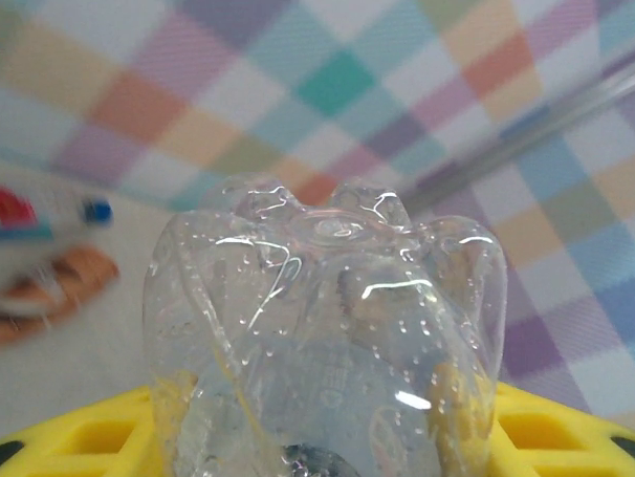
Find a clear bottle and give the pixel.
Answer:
(326, 344)

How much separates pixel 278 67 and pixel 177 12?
130 millimetres

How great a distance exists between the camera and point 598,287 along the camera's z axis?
2.191 feet

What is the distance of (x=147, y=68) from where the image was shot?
434 millimetres

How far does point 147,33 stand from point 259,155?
0.242 meters

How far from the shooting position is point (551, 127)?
2.409 ft

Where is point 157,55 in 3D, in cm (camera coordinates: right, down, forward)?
(-16.7, -19.2, 42.4)

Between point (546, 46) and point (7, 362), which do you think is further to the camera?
point (546, 46)

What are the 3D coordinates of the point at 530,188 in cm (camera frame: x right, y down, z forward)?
(39.2, -9.2, 76.1)

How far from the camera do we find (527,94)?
0.683 m

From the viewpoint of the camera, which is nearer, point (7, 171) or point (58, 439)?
point (58, 439)

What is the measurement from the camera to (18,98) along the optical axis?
417 mm

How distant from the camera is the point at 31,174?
0.475 metres

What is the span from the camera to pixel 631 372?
2.039ft

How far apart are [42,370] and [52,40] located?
311 millimetres

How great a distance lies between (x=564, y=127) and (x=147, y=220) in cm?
72.1

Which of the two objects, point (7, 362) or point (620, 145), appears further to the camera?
point (620, 145)

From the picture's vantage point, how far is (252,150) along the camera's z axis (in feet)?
1.969
